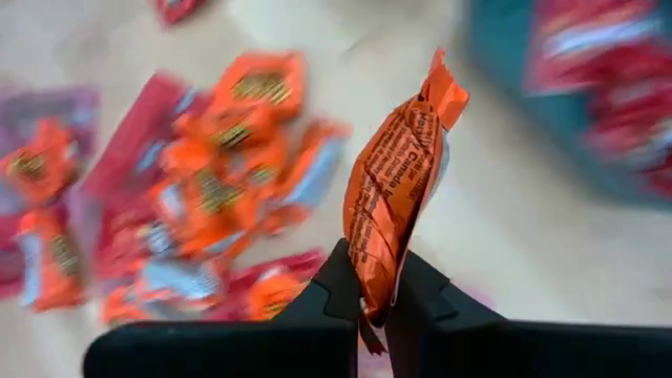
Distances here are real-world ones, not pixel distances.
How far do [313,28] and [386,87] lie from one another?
0.256ft

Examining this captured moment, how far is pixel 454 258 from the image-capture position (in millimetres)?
235

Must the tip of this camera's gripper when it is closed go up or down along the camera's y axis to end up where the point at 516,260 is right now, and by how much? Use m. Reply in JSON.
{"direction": "down", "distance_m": 0.029}

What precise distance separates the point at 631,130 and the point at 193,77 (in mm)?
315

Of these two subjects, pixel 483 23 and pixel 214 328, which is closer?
pixel 214 328

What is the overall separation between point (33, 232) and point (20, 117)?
4.44 inches

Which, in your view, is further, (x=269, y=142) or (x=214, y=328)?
(x=269, y=142)

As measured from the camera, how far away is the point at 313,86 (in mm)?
265

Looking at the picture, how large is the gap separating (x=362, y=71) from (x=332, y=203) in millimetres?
104

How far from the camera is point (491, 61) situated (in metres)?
0.25

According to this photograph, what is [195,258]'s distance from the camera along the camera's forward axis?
0.24 metres

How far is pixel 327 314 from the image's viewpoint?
0.06m

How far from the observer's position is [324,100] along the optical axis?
0.860 feet

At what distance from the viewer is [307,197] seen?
0.24 m

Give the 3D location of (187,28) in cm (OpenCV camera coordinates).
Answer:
(-12.8, -13.8, 28.6)

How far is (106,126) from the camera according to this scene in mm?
284

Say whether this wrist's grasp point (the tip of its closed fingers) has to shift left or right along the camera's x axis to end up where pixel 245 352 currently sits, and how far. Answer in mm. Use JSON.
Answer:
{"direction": "left", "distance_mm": 20}

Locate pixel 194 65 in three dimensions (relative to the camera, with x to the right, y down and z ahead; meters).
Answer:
(-0.119, -0.104, 0.280)

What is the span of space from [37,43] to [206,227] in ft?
0.83

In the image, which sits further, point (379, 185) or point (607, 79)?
point (607, 79)

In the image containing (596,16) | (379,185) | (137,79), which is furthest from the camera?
(137,79)

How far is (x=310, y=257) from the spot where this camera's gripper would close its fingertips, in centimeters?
14.1

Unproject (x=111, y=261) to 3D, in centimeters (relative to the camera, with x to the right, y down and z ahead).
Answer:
(-16.8, 5.2, 25.0)

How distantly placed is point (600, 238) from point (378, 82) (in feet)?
0.61

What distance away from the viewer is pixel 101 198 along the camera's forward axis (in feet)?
0.83

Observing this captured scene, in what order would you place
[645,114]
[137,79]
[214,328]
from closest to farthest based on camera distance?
1. [214,328]
2. [645,114]
3. [137,79]

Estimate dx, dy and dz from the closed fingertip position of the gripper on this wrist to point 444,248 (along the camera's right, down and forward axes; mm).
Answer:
(64, 21, 128)
